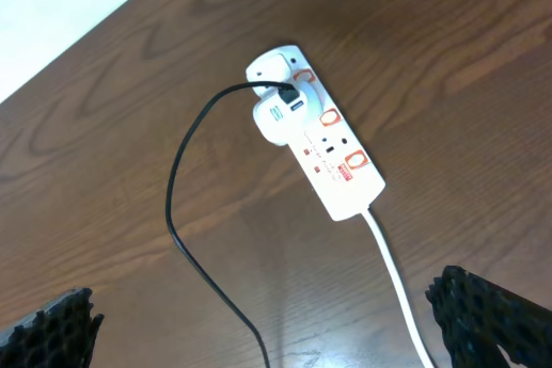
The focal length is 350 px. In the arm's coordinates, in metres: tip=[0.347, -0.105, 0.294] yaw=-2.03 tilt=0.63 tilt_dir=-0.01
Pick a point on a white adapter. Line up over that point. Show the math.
White adapter: at (303, 124)
Spot straight below the gripper: (334, 248)
Offset right in the image ~ -0.024 m
Offset up in the image ~ 0.128 m
Image right, in the arm's axes = (cos(yaw), sin(yaw)) = (cos(-2.03), sin(-2.03)) = (-0.443, -0.896)
Image up, in the arm's axes = (-sin(yaw), cos(yaw)) = (0.896, -0.443)
Move = offset right * image right + offset up * image up = -0.024 * (-0.443, -0.896) + 0.128 * (0.896, -0.443) = (0.125, -0.035) m
New position = tip + move = (0.347, -0.105) + (0.125, -0.035) = (0.472, -0.140) m
Distance to move = sqrt(0.125**2 + (-0.035)**2) = 0.130 m
Lined up already (within 0.02 m)? 0.130 >= 0.02, so no
